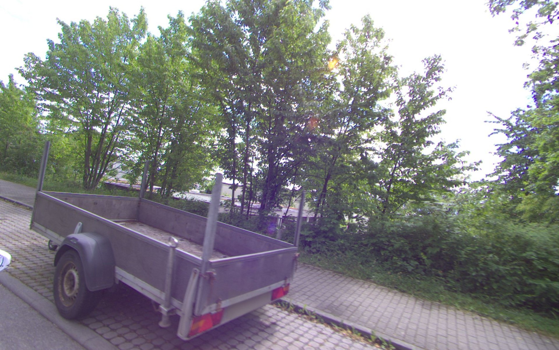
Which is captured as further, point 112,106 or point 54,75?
point 112,106

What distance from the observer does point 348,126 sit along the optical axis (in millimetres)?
7726

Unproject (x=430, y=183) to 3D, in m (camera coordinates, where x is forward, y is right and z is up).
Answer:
(7.19, 3.74, -0.02)

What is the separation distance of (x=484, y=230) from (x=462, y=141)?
392 cm

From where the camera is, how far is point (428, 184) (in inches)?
321

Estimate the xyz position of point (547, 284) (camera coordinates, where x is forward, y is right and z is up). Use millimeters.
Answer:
(4331, 4026, -1471)

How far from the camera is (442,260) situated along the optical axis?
18.0 feet

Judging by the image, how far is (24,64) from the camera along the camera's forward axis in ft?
37.6

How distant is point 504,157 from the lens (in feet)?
62.7

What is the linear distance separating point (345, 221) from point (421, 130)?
3.11m

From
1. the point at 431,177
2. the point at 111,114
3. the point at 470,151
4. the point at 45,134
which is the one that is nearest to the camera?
the point at 431,177

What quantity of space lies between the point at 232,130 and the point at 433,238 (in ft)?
20.4

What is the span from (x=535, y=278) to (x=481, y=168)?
3.52 meters

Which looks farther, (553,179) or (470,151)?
(553,179)

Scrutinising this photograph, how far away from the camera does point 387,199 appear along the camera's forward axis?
27.4ft

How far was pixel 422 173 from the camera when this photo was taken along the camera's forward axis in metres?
7.56

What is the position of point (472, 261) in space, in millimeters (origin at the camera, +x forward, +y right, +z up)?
(5321, 3553, -1391)

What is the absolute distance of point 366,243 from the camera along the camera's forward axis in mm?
6151

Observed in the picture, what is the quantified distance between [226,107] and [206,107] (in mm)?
2074

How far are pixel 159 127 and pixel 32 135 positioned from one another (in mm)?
8770

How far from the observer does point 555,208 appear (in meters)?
11.5

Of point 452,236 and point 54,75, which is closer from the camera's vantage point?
point 452,236

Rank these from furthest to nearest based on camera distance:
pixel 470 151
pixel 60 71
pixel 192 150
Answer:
pixel 60 71, pixel 192 150, pixel 470 151
